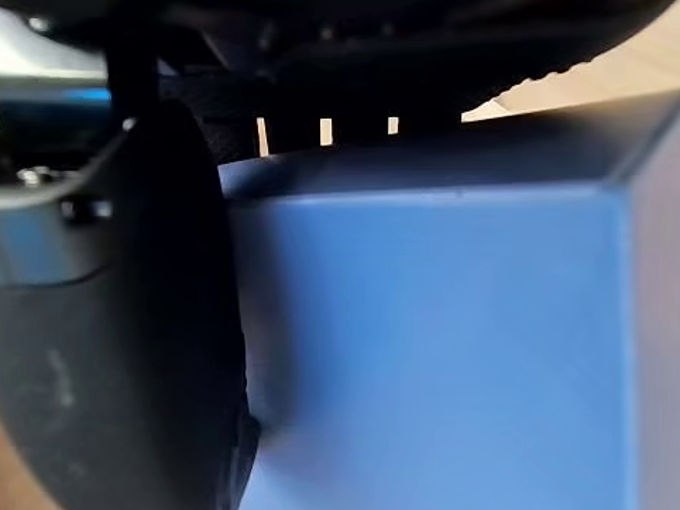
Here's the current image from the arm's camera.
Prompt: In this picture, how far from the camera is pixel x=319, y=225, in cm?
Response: 6.3 centimetres

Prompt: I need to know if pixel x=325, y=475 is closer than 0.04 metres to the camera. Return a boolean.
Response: false

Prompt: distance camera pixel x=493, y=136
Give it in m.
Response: 0.066 metres

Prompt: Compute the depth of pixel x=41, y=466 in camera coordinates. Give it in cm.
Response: 6.7 centimetres

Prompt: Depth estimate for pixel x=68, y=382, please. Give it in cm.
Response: 6.1 centimetres

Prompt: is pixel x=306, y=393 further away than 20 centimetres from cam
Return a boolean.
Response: false

